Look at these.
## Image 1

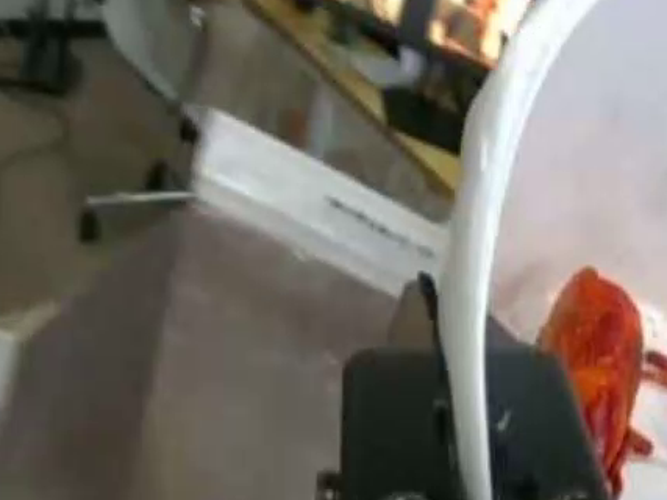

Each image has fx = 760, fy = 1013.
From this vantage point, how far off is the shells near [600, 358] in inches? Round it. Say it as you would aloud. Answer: eight inches
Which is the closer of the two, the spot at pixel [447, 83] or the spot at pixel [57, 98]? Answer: the spot at pixel [447, 83]
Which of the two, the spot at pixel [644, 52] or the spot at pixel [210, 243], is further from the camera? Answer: the spot at pixel [210, 243]
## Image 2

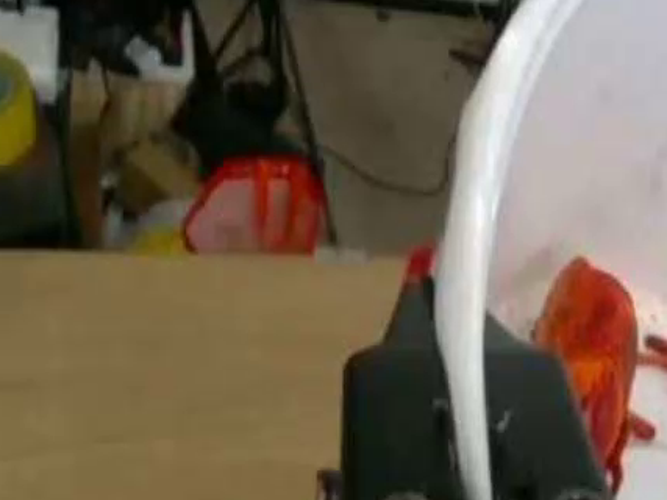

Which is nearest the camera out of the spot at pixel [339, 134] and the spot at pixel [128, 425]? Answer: the spot at pixel [128, 425]
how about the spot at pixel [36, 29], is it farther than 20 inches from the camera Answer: yes
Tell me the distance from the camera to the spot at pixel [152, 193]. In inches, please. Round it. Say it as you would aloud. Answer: sixty-six inches
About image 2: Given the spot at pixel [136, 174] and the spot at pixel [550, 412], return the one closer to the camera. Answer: the spot at pixel [550, 412]
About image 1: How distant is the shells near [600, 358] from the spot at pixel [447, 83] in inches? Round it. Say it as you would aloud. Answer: fifty inches
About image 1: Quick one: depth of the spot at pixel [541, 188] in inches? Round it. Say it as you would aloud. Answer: eight inches
